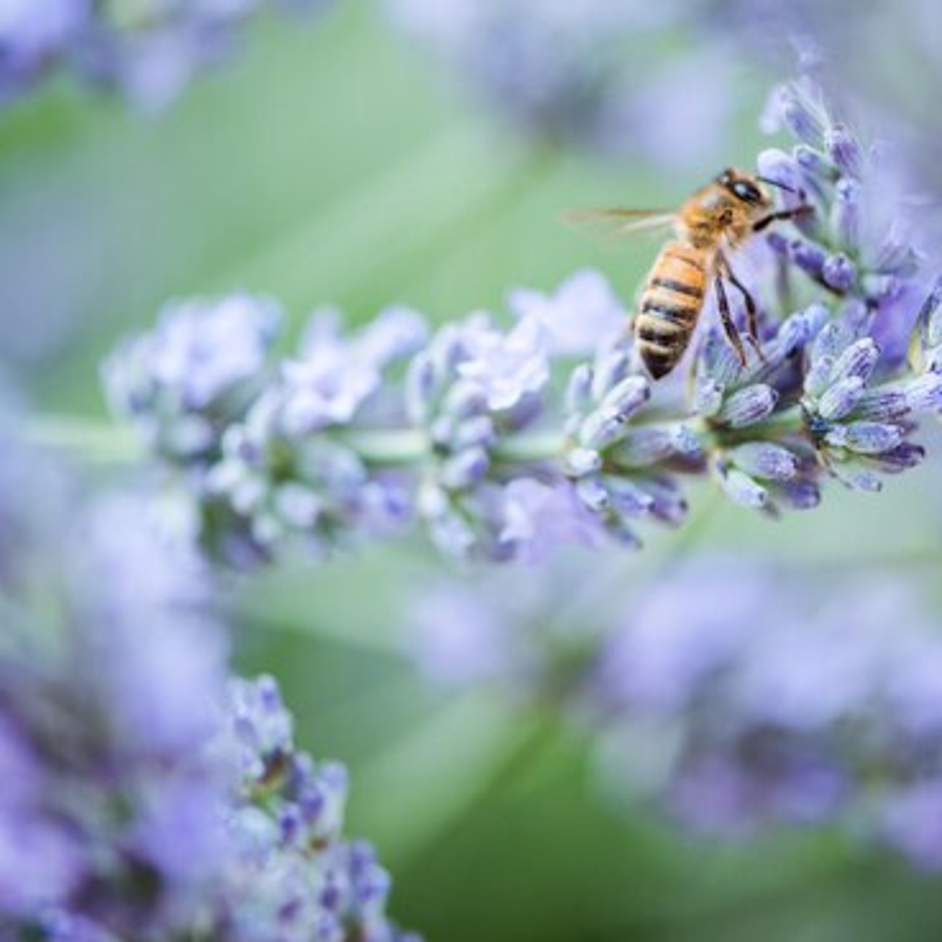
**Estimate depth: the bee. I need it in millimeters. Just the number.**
158

